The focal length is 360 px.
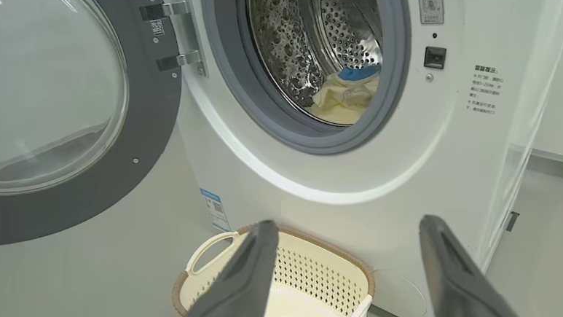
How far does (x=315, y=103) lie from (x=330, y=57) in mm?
145

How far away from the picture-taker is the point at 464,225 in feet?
1.357

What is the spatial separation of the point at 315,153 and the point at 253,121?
0.419 ft

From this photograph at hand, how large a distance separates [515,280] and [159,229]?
32.60 inches

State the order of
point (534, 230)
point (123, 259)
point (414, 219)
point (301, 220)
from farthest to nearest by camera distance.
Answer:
point (123, 259) → point (534, 230) → point (301, 220) → point (414, 219)

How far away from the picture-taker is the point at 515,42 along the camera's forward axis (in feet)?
0.970

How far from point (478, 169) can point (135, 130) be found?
1.615 feet

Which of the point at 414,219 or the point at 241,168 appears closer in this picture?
the point at 414,219

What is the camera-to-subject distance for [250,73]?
0.624 m

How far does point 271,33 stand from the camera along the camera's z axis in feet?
2.230

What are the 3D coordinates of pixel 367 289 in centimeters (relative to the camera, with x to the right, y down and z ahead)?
(13.4, 20.7, 54.6)

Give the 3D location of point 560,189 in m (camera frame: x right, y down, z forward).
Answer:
(0.758, 0.080, 0.864)

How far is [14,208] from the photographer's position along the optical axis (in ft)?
1.781

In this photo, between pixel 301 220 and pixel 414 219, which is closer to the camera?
pixel 414 219

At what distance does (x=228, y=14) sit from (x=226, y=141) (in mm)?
211

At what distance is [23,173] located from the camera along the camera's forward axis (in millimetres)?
479

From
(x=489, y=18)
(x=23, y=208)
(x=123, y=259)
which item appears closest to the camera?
(x=489, y=18)

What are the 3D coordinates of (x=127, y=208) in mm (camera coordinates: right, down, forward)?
(-406, 137, 1049)

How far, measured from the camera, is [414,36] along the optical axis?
0.375 meters

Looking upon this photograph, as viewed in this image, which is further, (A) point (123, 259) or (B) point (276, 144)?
(A) point (123, 259)

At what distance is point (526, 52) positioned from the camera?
0.293 meters

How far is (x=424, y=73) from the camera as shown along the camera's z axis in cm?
38.4

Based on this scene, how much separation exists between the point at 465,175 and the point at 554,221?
60.4cm
